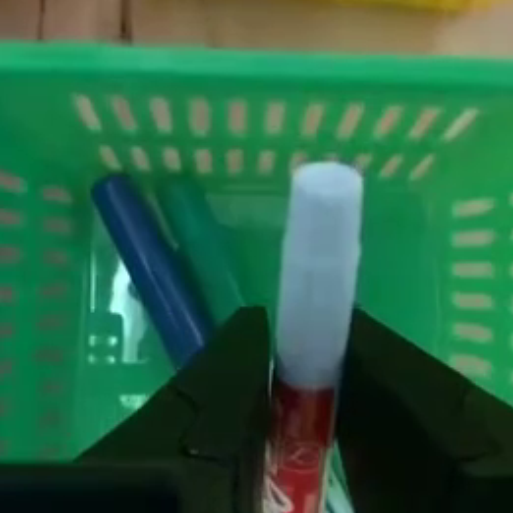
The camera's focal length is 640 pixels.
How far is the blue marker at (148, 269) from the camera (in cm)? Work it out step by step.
Actual size ≈ 1.0 cm
Endpoints: (132, 278), (174, 257)
Apparent size = √((174 − 132)² + (278 − 257)²) = 47 px
Distance from the camera = focal length × actual size ÷ apparent size = 640 × 1.0 ÷ 47 = 13.6 cm
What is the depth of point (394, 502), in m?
0.075
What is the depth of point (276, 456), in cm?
8.9
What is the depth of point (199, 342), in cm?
14.1
